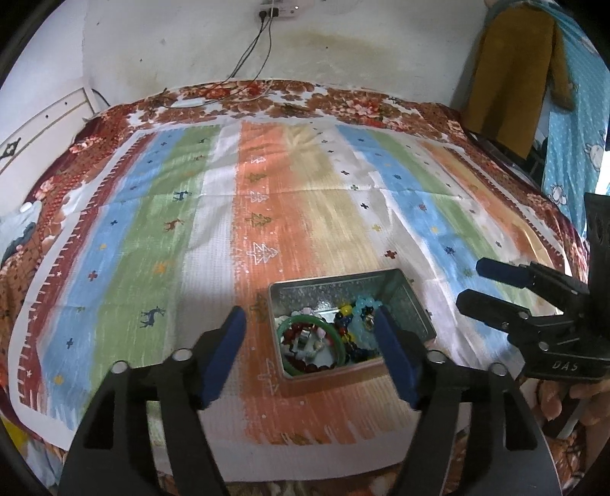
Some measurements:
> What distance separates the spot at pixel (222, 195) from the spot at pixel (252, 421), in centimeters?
35 cm
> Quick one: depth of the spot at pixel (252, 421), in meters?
0.17 m
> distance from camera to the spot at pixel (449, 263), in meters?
0.35 m
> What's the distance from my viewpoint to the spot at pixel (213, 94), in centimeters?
78 cm
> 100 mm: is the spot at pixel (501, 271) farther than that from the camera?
yes
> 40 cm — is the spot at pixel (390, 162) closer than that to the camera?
no
